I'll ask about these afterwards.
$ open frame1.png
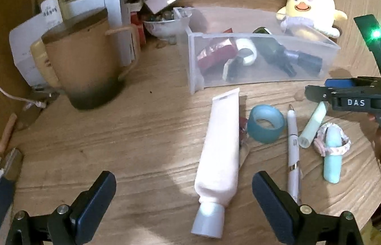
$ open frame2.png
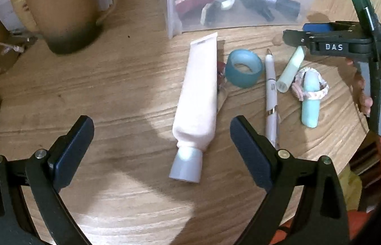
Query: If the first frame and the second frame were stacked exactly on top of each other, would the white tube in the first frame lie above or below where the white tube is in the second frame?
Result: Below.
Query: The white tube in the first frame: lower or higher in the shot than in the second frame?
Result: Lower.
